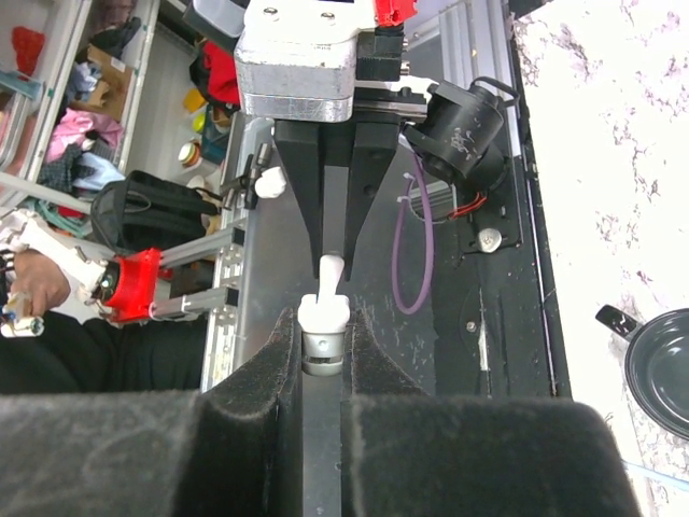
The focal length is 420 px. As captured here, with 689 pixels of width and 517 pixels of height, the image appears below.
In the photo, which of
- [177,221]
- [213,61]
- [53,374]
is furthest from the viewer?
[213,61]

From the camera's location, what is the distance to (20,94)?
5.557 ft

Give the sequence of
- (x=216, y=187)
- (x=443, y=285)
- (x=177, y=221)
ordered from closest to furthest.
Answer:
1. (x=443, y=285)
2. (x=177, y=221)
3. (x=216, y=187)

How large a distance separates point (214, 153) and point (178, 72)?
2.677ft

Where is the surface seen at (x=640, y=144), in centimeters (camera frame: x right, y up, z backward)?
(29.3, 11.7, -41.7)

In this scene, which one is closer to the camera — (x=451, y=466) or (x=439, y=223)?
(x=451, y=466)

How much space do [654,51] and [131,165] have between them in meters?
2.380

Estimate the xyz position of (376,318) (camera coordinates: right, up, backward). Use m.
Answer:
(0.038, -0.075, -0.562)

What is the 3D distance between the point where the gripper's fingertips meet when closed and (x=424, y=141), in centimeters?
29.9

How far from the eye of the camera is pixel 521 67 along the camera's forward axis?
20.66 inches

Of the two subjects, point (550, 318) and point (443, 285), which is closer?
point (550, 318)

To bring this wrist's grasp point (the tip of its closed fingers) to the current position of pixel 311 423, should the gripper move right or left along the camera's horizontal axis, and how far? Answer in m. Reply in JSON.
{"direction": "left", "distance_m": 0.045}

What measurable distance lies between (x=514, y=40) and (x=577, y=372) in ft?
1.372

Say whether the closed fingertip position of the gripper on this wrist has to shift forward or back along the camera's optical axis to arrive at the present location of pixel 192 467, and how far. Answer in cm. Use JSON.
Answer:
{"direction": "back", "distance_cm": 11.0}

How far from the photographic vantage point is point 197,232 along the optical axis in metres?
1.772

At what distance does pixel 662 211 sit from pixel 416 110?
1.054 ft

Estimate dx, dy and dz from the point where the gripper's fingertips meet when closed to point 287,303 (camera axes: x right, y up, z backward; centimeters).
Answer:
(-9.0, -4.7, -53.1)

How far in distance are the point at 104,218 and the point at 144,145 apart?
0.883 meters

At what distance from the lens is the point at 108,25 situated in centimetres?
232.1

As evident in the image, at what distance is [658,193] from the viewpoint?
39.7 cm

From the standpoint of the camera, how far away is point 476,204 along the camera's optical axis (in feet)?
1.645

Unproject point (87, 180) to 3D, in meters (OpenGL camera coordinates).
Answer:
(-1.088, 0.339, -1.747)

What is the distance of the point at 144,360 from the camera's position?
0.985 m

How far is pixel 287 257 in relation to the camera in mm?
708

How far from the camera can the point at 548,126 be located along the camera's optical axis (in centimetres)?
48.3

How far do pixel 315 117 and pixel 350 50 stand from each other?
0.087 ft

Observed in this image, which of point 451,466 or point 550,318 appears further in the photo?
point 550,318
